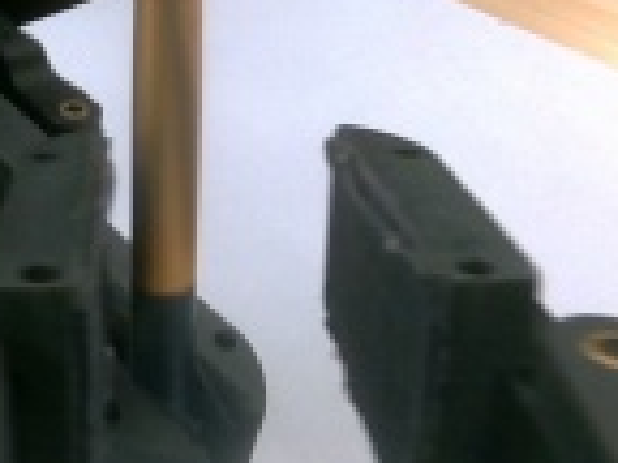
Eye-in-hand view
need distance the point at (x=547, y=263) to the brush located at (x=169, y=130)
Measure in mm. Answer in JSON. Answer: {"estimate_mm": 272}
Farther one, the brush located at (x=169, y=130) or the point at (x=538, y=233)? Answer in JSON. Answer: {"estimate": "point at (x=538, y=233)"}
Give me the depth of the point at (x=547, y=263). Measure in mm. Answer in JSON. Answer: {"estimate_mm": 340}
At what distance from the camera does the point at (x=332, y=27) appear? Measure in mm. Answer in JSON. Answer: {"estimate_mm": 486}
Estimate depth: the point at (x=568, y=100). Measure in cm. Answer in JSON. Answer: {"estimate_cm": 41.9}
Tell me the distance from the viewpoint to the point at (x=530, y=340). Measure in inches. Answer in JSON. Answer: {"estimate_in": 3.0}
